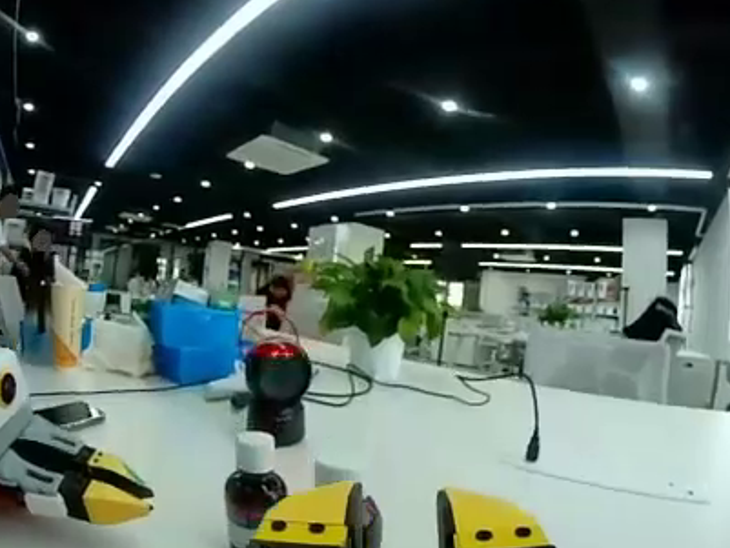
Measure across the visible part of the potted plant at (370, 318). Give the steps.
Physical size ≈ 30.0 cm
Endpoints: (323, 328), (443, 304)
Size in pixels = √((443 − 323)² + (328 − 304)²) = 122 px
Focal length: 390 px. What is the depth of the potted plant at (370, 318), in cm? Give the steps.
Depth = focal length × physical size / size in pixels = 390 × 30.0 / 122 = 95.9 cm
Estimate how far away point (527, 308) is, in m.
4.687
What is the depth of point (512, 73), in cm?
258.4
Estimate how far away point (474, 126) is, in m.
3.415
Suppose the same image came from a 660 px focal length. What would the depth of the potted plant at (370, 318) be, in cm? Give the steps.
Depth = focal length × physical size / size in pixels = 660 × 30.0 / 122 = 162.3 cm
